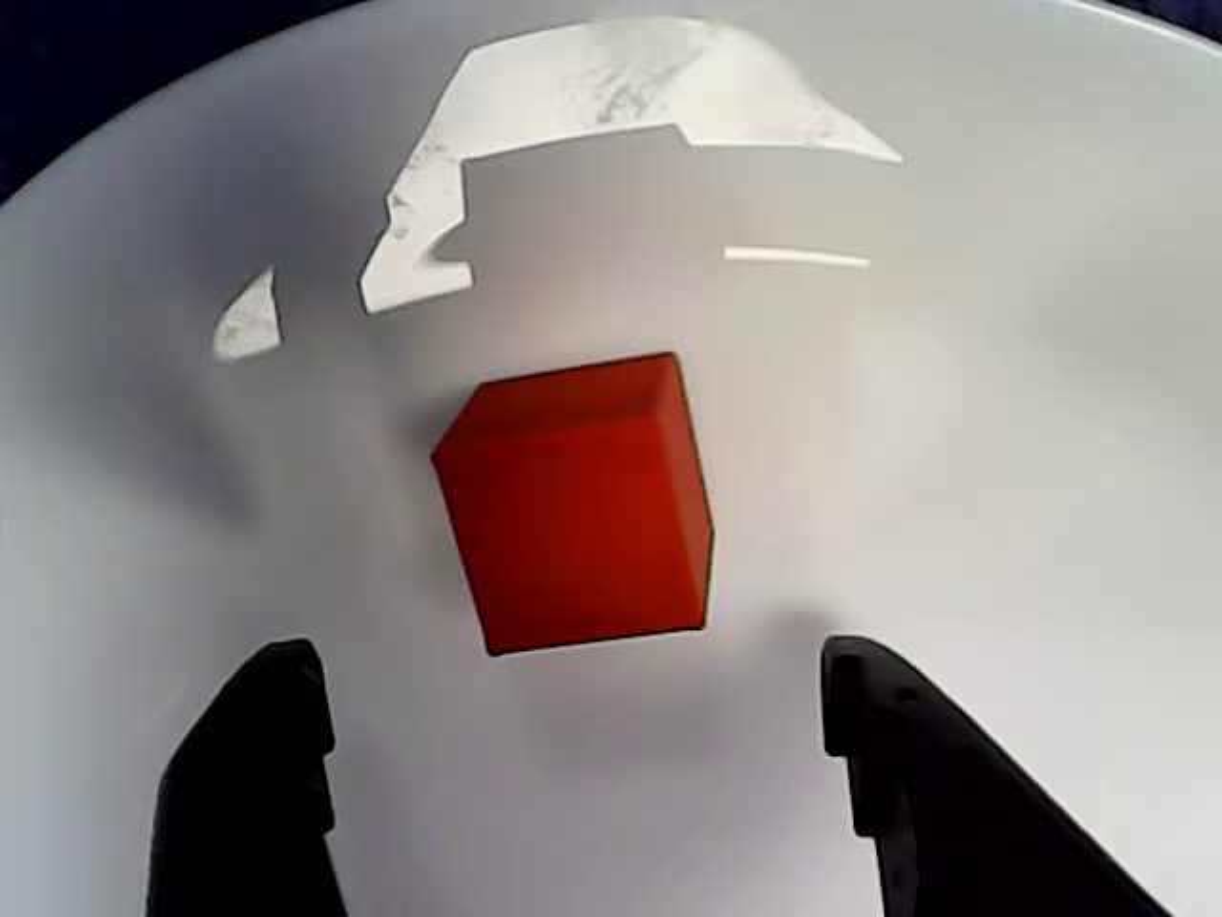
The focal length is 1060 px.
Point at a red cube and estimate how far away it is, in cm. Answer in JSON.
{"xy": [569, 467], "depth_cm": 8.8}
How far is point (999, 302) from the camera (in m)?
0.097
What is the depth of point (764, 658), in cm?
11.1
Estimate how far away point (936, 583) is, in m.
0.107
